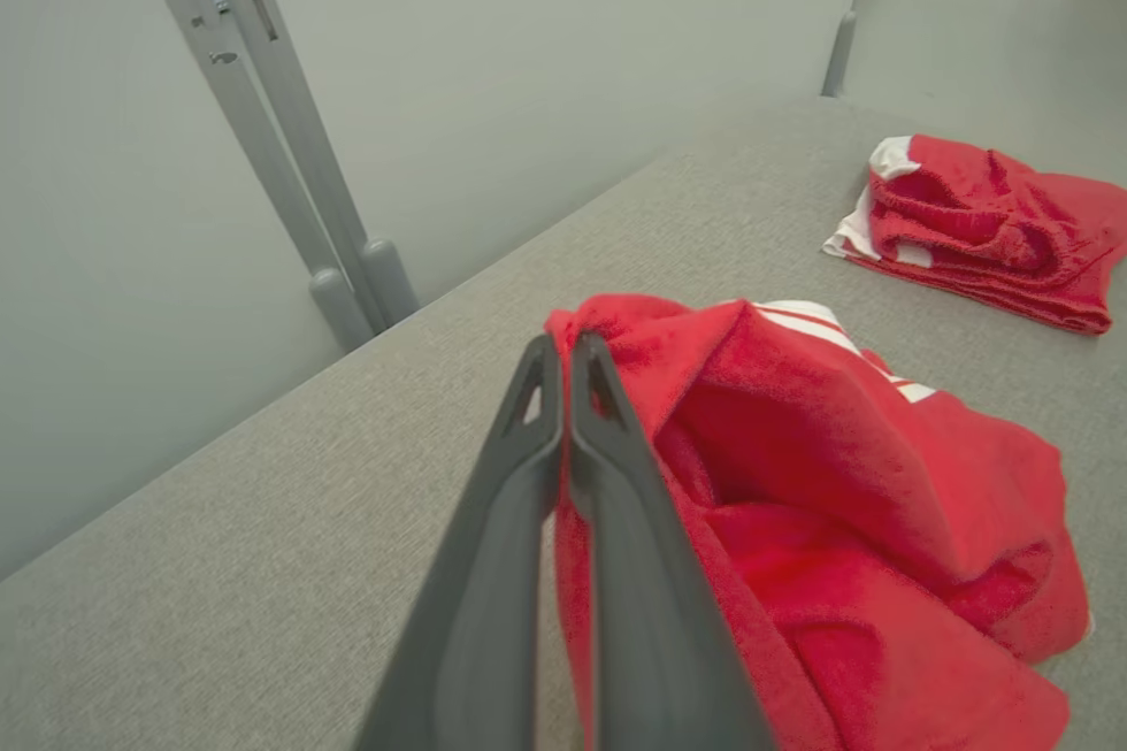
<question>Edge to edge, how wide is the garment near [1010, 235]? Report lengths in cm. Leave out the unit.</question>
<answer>15.3</answer>
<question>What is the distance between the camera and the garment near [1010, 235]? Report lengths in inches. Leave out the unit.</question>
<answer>12.6</answer>
